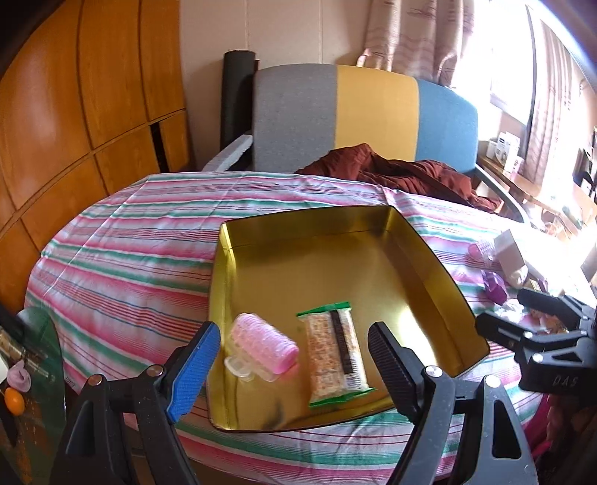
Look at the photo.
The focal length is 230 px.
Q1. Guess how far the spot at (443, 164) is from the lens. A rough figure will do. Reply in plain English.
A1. About 611 millimetres.

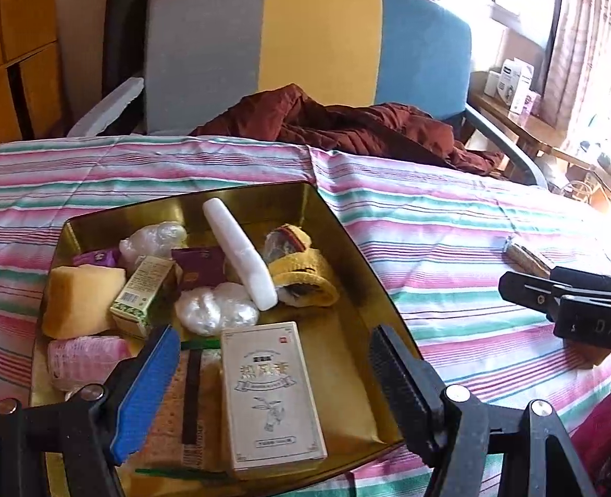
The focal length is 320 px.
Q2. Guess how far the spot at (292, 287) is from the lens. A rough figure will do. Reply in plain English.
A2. About 279 millimetres.

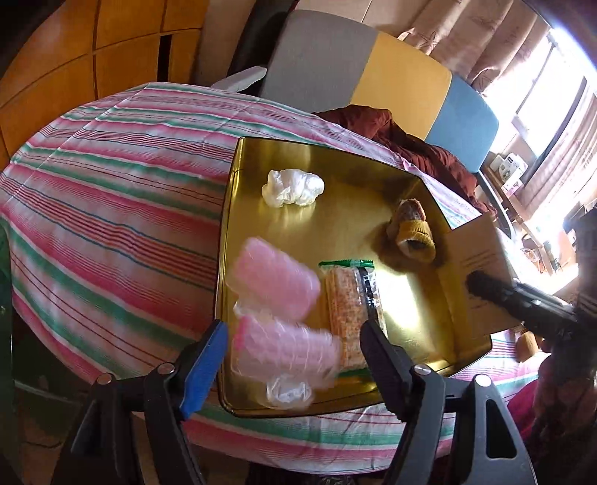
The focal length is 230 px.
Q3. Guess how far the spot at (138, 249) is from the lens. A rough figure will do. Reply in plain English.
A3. About 186 millimetres.

